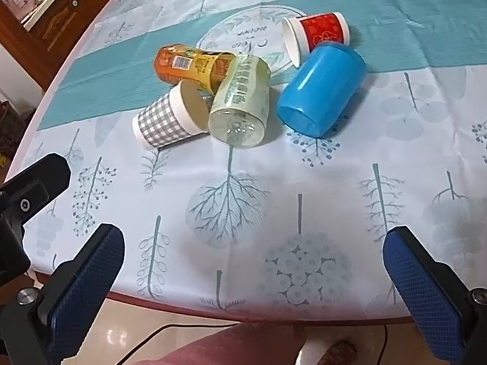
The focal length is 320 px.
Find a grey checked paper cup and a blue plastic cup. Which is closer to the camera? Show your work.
Grey checked paper cup: at (177, 117), depth ~ 37.8 cm
Blue plastic cup: at (315, 98), depth ~ 33.1 cm
Depths: 33.1 < 37.8
Answer: blue plastic cup
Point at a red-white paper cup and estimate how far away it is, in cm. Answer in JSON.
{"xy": [303, 33], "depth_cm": 39.0}
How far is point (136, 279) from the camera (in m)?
0.329
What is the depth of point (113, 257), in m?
0.099
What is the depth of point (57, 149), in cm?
52.9
